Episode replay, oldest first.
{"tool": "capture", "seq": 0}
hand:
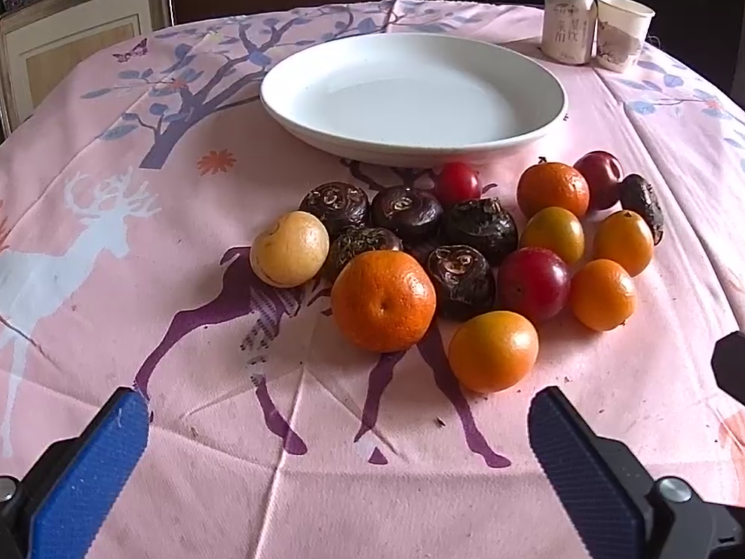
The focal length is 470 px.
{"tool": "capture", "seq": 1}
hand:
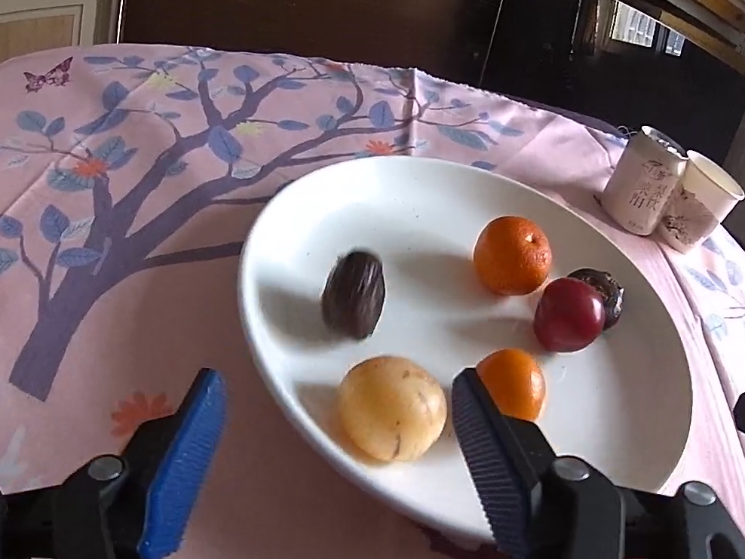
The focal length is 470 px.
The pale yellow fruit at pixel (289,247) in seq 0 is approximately 43 mm in width.
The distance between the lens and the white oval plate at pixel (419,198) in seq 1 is 309 mm.
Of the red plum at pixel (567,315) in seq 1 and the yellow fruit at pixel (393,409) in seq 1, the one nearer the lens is the yellow fruit.
